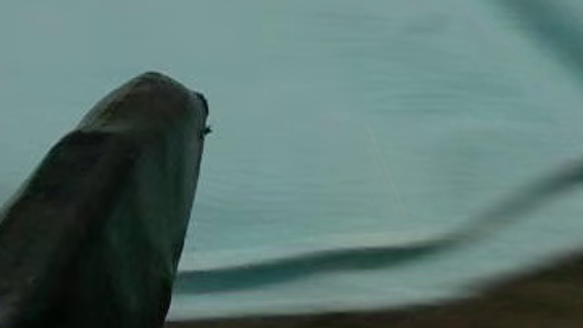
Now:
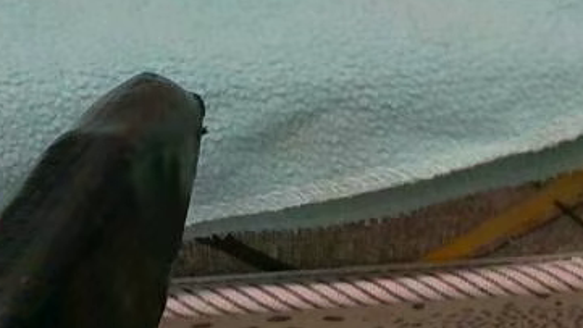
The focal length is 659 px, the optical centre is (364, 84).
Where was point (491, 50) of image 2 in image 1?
out of view
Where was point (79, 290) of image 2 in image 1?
on the gripper
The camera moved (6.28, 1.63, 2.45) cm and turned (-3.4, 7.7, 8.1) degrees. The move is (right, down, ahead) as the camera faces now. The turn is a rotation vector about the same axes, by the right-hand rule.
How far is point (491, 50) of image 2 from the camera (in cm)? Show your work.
Match in image 1: out of view, so can't triangulate
Depth by eye: about 17.8 cm
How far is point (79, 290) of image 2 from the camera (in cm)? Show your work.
Match in image 1: it moves with the camera, so can't triangulate
Depth by eye: about 6.1 cm
